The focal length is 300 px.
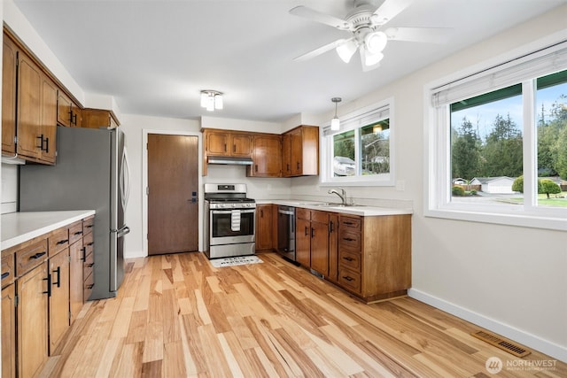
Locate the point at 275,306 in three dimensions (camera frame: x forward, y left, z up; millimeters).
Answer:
(2744, 77, -1084)

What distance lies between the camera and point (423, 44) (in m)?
2.45

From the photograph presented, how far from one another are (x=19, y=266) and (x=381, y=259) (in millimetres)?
2652

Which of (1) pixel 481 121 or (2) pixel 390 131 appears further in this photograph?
(2) pixel 390 131

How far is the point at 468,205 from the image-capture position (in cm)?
261

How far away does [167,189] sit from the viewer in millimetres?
4836

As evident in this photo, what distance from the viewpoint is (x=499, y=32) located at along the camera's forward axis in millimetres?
2260

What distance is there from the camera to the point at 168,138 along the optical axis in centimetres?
485

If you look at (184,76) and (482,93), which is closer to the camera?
(482,93)

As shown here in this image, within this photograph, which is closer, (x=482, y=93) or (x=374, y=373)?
(x=374, y=373)

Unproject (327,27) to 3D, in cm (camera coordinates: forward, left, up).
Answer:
(215, -32, 117)

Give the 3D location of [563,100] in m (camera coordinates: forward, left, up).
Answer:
(2.04, -1.91, 0.61)

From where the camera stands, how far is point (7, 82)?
192 cm

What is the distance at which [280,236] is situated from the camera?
4715mm

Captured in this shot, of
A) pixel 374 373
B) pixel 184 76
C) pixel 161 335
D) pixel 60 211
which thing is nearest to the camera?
pixel 374 373

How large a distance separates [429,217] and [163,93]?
3284 mm

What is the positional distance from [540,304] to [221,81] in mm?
3361

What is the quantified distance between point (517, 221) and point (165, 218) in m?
4.48

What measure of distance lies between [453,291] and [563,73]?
1822 mm

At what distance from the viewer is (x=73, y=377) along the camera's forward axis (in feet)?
5.74

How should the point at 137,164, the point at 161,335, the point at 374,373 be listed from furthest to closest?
the point at 137,164 > the point at 161,335 > the point at 374,373

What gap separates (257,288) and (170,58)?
2432 millimetres

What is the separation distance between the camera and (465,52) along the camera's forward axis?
2520 millimetres
